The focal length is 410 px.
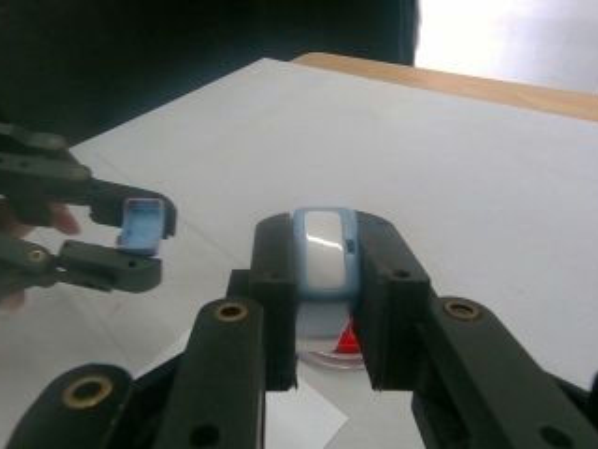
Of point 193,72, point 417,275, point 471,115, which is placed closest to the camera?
point 417,275

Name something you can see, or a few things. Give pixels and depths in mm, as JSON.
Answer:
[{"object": "pale blue case", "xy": [326, 251], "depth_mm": 90}]

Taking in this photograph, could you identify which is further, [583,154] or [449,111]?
[449,111]

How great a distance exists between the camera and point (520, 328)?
0.701 ft

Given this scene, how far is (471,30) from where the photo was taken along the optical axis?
1.500 meters

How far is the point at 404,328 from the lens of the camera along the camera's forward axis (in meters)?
0.076

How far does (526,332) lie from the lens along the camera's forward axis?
21.2 cm

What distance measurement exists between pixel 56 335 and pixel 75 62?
3.211 ft

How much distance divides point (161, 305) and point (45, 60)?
0.993m

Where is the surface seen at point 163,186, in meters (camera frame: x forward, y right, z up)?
(0.372, -0.126, 0.036)

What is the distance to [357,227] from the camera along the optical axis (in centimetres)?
9.5

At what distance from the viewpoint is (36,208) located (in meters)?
0.201

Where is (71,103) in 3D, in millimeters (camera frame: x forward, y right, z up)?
(1043, -599, 318)

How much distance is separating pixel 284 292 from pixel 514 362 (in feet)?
0.124

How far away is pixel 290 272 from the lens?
0.078 m

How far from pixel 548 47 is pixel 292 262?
169.5 cm

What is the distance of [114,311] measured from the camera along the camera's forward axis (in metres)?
0.262

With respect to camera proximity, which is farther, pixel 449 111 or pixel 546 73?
pixel 546 73
